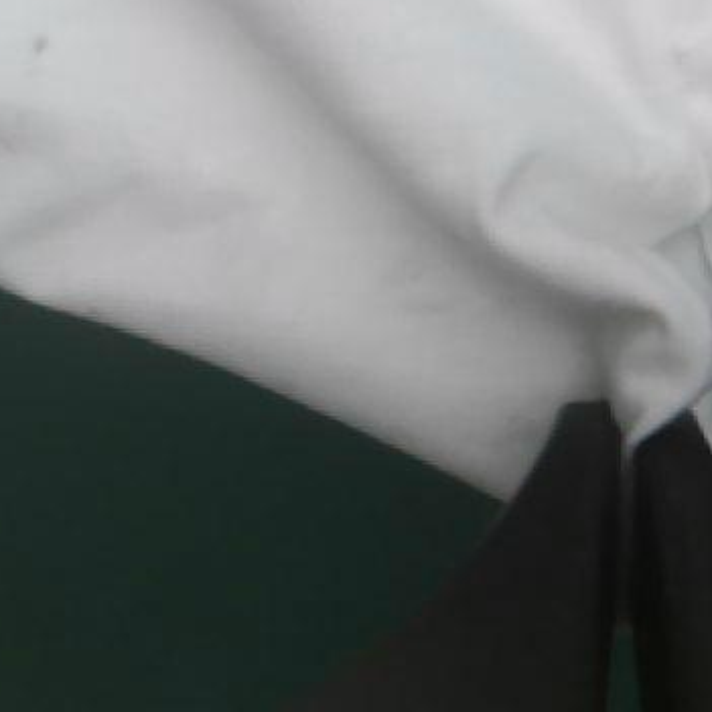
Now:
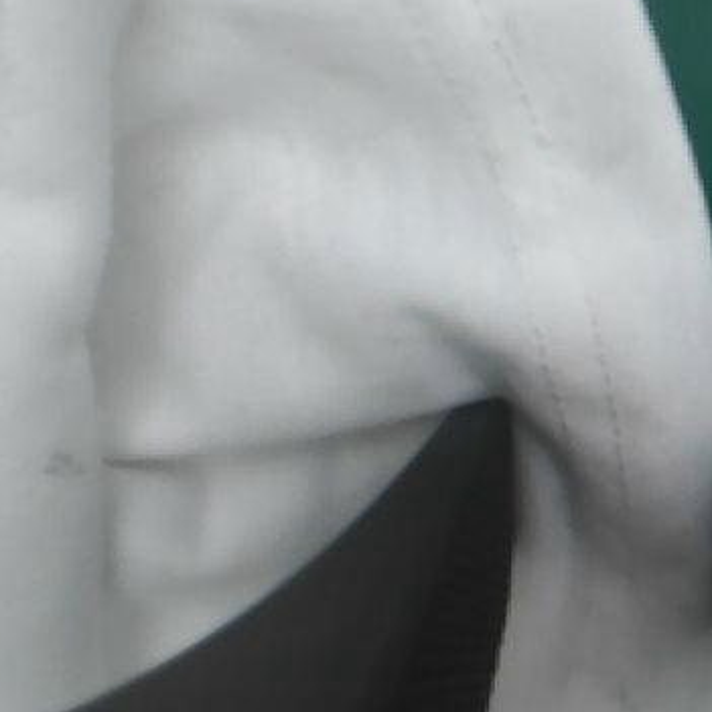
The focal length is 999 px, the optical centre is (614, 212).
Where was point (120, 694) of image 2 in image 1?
on the gripper
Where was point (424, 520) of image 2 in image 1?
on the gripper
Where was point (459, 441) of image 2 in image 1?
on the gripper
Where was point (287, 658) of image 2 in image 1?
on the gripper
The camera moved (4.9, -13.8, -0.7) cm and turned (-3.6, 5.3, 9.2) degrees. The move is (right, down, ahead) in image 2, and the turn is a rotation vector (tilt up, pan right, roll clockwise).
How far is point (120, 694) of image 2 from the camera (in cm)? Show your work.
In image 1: it moves with the camera, so can't triangulate
Depth by eye ≈ 6.4 cm
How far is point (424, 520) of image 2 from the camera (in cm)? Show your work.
In image 1: it moves with the camera, so can't triangulate
Depth by eye ≈ 9.0 cm
